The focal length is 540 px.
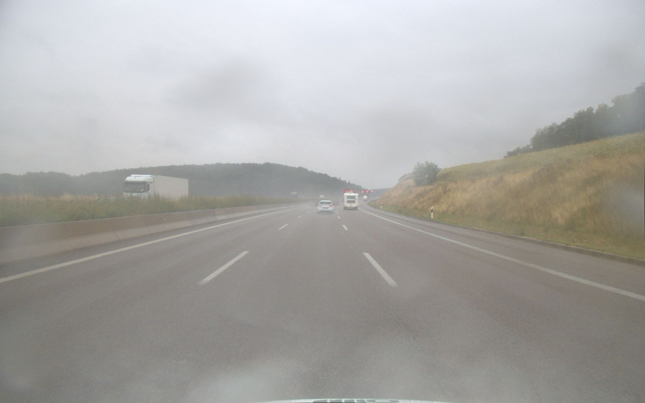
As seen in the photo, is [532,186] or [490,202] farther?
[490,202]

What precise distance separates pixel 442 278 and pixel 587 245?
9.81 meters

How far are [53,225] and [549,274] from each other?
41.0ft

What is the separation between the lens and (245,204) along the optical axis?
5269 centimetres

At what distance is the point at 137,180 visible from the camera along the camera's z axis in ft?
191

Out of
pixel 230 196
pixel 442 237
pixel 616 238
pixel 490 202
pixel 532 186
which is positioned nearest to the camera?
pixel 616 238

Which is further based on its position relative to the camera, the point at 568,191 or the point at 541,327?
the point at 568,191

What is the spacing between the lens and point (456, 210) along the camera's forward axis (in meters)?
49.1

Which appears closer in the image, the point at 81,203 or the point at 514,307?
the point at 514,307

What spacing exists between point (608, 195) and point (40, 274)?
23984 mm

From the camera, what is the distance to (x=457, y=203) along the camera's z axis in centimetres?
5172

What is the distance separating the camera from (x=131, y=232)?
20030 mm

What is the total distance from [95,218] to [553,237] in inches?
760

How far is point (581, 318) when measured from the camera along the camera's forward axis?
7100mm

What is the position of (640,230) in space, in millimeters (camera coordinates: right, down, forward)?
(11523, 1138, 19979)

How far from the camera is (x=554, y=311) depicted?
7635mm

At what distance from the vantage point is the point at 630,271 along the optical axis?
40.3 ft

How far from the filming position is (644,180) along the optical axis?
24494 mm

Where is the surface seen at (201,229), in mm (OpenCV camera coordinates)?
(-6181, 1472, 26606)

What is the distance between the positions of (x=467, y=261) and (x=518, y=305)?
6.09 meters

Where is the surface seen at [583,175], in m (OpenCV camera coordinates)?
(14.90, -1.25, 31.58)

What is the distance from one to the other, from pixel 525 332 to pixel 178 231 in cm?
2044

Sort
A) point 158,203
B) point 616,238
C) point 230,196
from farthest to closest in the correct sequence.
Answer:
point 230,196
point 158,203
point 616,238
